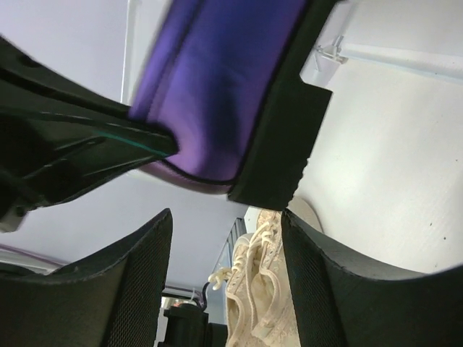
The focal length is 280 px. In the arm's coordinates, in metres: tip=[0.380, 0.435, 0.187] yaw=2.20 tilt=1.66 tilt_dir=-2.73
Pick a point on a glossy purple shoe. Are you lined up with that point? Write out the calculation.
Glossy purple shoe: at (221, 83)
Where the gripper would land, going straight down: right of the picture
Offset right in the picture ~ 0.056 m, after correcting for the viewing angle (in raw pixels, the point is left of the landing spot)
Offset up in the picture ~ 0.024 m
Picture right, in the arm's axes = (cos(yaw), sin(yaw)) = (cos(2.20), sin(2.20)) = (-0.589, 0.808)
Picture up, in the arm's axes = (-sin(yaw), cos(yaw)) = (-0.808, -0.589)
Move = offset right * picture right + offset up * picture up = 0.056 * (-0.589, 0.808) + 0.024 * (-0.808, -0.589) = (-0.052, 0.031) m
Target = tip + move = (0.380, 0.435) + (-0.052, 0.031) = (0.328, 0.466) m
Distance to move = sqrt((-0.052)**2 + 0.031**2) = 0.061 m
Lined up (within 0.02 m)? 0.061 >= 0.02, so no
